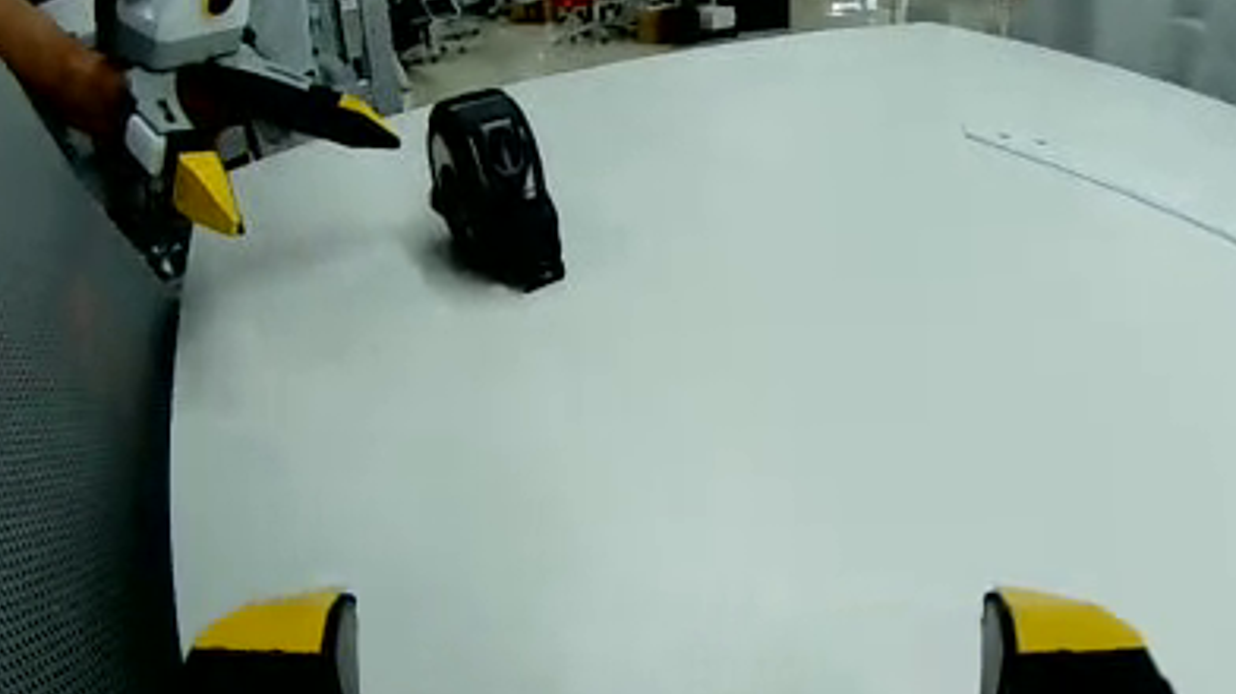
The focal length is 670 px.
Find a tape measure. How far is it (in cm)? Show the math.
Location: (493, 187)
Edge pixels: (459, 94), (517, 285)
Apparent size = √((517 − 459)² + (285 − 94)²) = 200 px
Physical size ≈ 10.1 cm
Distance from the camera = focal length × physical size / apparent size = 670 × 10.1 / 200 = 33.8 cm
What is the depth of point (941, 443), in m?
0.219
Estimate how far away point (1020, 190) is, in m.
0.412
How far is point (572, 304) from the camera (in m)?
0.310
